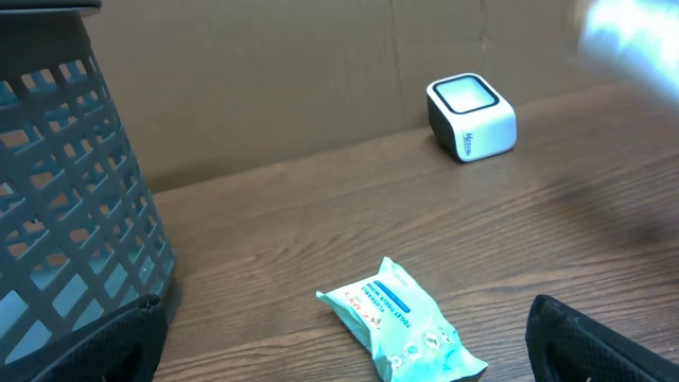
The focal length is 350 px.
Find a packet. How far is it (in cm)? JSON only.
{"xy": [385, 308], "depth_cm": 26.1}
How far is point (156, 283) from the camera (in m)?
0.30
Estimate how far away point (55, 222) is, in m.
0.21
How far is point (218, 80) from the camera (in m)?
0.56
